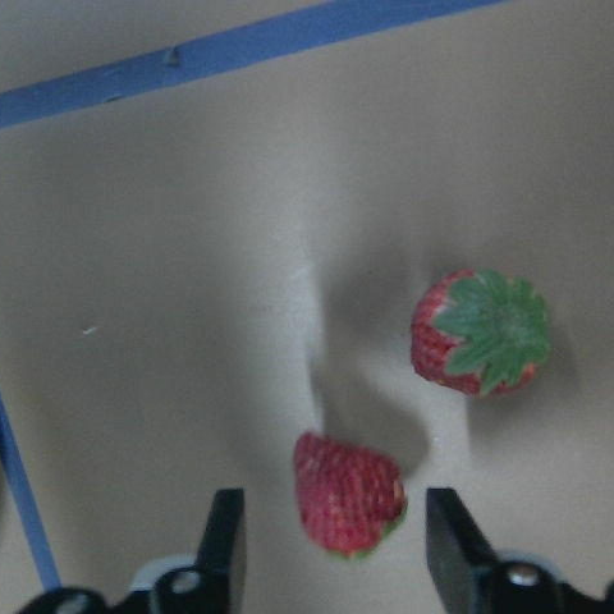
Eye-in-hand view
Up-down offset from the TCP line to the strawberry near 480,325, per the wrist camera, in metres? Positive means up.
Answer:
+0.057
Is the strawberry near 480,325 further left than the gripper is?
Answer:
no
